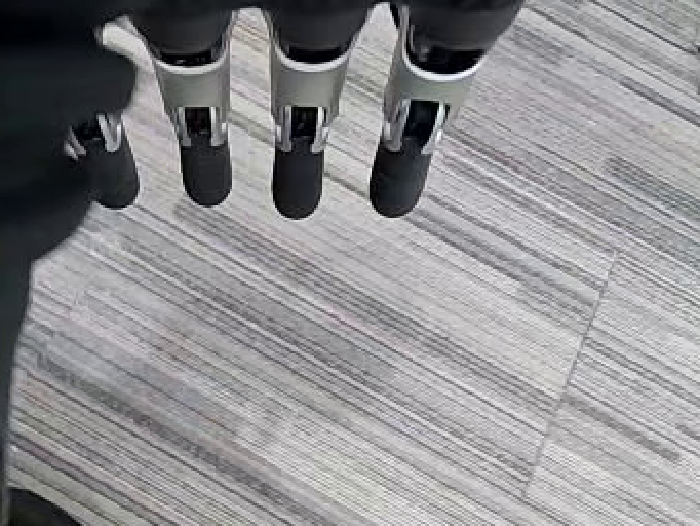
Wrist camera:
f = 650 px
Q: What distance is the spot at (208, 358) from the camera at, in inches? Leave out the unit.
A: 22.1
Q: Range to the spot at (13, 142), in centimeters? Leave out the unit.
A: 6.3
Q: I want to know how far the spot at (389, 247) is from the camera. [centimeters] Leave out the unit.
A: 65.2
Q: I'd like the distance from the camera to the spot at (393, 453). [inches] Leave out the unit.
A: 22.3
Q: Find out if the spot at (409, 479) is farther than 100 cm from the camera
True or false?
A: false
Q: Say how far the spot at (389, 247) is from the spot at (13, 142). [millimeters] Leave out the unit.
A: 593
